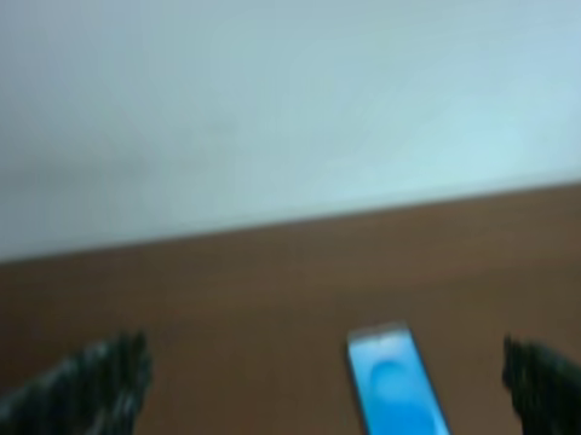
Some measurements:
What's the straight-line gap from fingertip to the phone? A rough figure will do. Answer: 13 in
